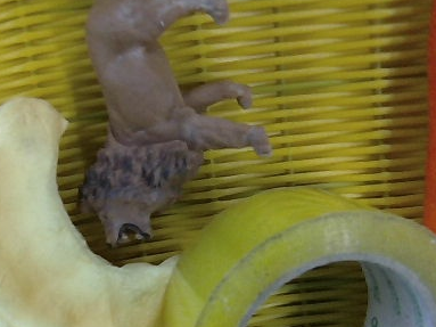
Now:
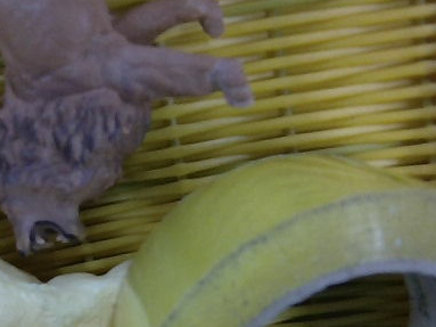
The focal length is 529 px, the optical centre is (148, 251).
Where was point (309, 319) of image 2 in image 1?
[298, 304]
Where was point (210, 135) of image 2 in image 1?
[235, 171]
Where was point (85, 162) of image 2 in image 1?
[161, 186]
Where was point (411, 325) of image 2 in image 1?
[369, 309]
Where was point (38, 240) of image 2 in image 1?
[123, 237]
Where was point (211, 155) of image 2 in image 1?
[235, 185]
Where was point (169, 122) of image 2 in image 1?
[208, 161]
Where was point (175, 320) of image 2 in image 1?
[225, 284]
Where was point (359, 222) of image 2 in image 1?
[335, 229]
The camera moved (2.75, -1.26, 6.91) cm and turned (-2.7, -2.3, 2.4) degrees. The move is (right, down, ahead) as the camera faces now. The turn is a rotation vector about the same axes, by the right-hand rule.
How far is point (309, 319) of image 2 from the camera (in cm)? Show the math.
In image 1: (298, 304)
Lens distortion: small
Corrected for the turn = (298, 304) rotated by (2.7, 2.3, -2.4) degrees = (322, 273)
Parallax in y = 273 - 319 = -46 px
Pixels from centre = 273 - 251 = 22 px
Depth = (focal length * move down - pixels from centre * move ahead) / parallax = (529 * (-1.26) - 22 * 6.91) / (-46) = (-666.54 - 152.02) / (-46) = -818.56 / (-46) = 17.8 cm
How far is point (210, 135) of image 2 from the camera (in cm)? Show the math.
In image 1: (235, 171)
Lens distortion: small
Corrected for the turn = (235, 171) rotated by (2.7, 2.3, -2.4) degrees = (254, 141)
Parallax in x = 254 - 210 = 44 px
Pixels from centre = 254 - 148 = 106 px
Depth = (focal length * move right - pixels from centre * move ahead) / parallax = (529 * 2.75 - 106 * 6.91) / 44 = (1454.75 - 732.46) / 44 = 722.29 / 44 = 16.4 cm
